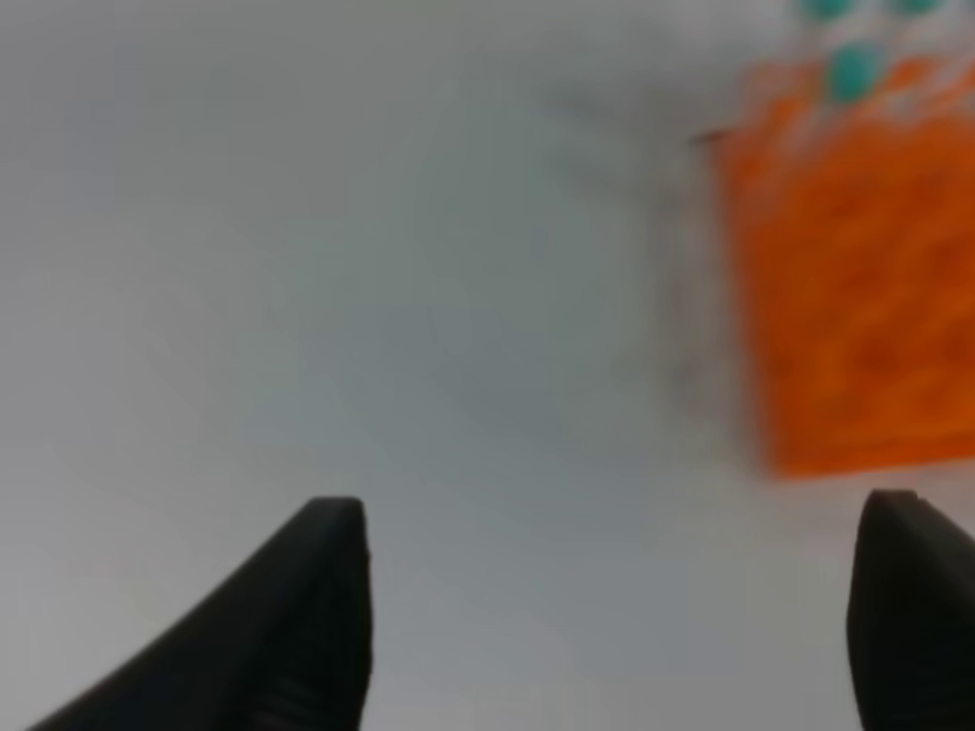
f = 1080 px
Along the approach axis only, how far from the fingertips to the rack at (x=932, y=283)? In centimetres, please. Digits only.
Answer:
34.0
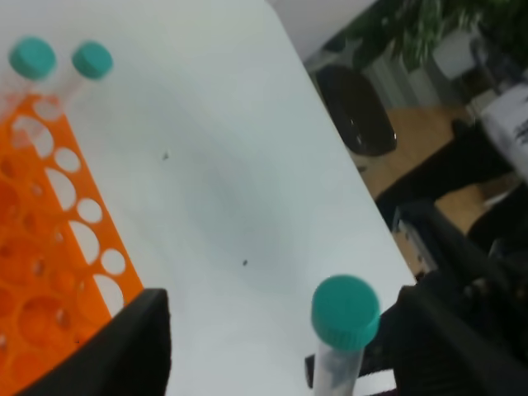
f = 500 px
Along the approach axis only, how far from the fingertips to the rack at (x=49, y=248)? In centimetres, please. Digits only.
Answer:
17.5
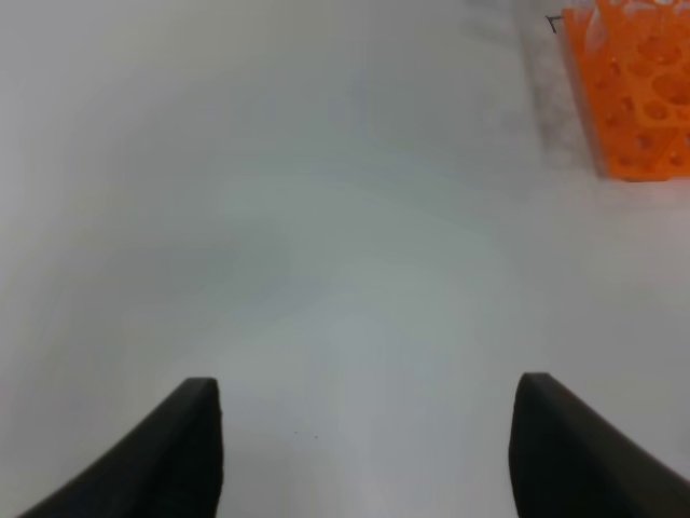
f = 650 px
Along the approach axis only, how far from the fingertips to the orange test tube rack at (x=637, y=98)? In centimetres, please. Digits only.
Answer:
33.6
